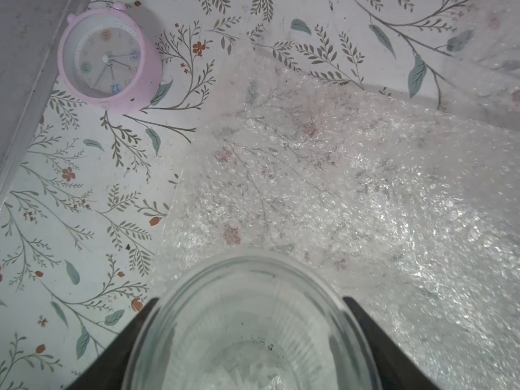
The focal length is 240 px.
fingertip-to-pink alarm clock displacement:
Left by 0.135 m / up by 0.074 m / forward by 0.183 m.
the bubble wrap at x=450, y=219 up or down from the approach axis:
Down.
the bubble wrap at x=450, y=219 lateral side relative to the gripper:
Right.
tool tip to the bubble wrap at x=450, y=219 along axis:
0.121 m.
